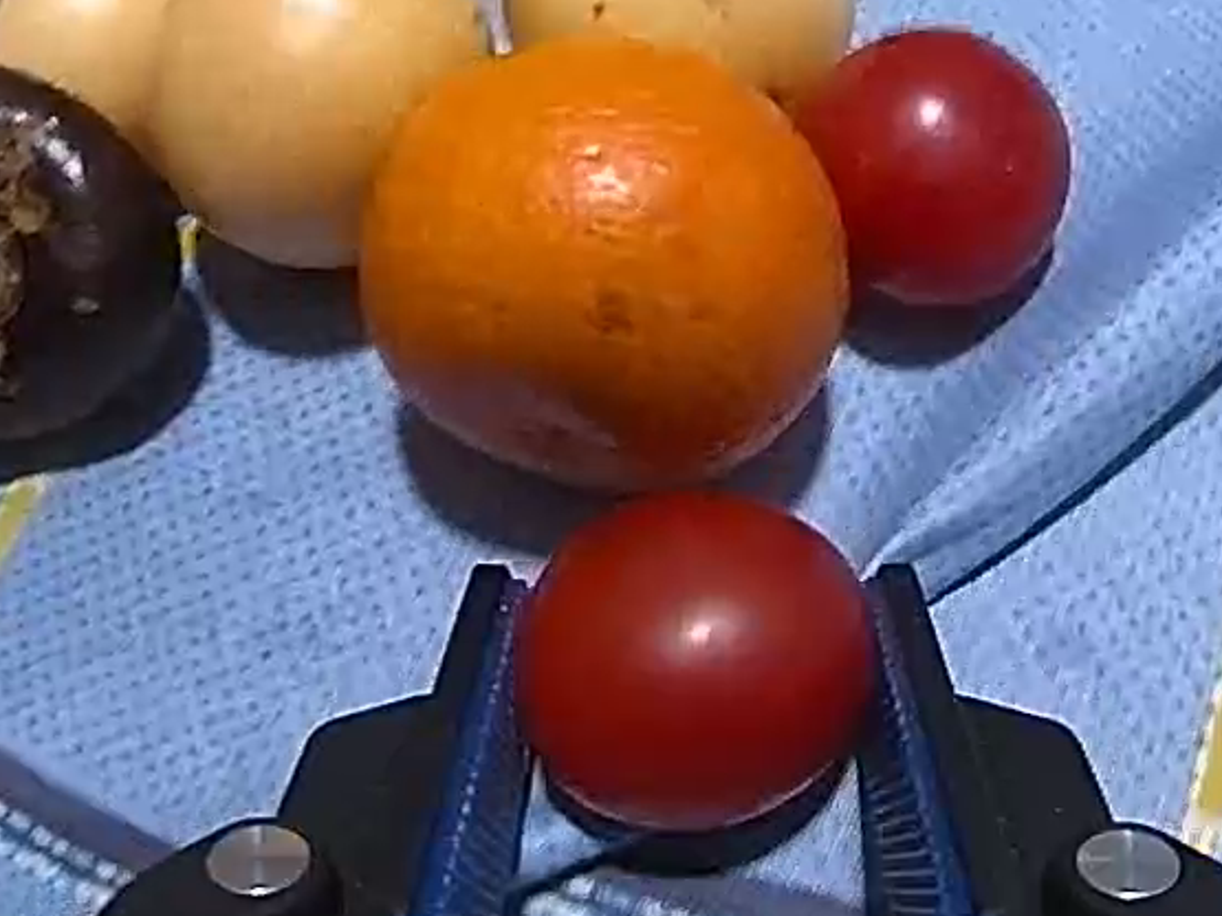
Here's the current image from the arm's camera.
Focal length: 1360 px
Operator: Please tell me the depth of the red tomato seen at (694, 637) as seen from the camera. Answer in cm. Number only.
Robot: 10.5
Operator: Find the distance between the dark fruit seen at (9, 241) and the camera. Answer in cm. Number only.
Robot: 13.1
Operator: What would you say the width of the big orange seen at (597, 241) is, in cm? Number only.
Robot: 4.3
